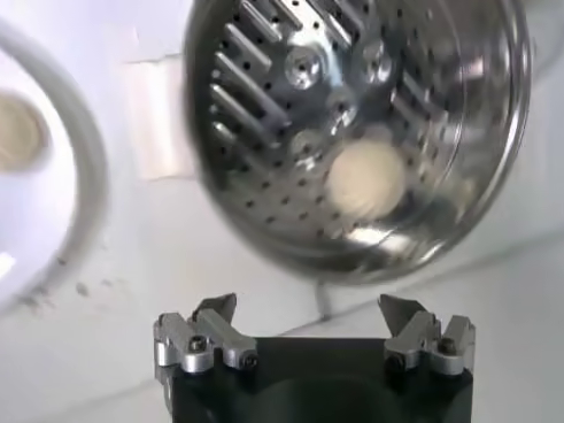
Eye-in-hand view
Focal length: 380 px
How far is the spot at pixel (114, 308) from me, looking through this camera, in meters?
0.47 meters
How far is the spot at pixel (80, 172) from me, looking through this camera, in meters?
0.43 meters
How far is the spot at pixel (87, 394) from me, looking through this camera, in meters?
0.47 meters
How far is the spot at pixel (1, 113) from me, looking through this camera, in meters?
0.39 meters
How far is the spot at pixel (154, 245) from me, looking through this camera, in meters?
0.47 meters
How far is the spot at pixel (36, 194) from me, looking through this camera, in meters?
0.42 meters
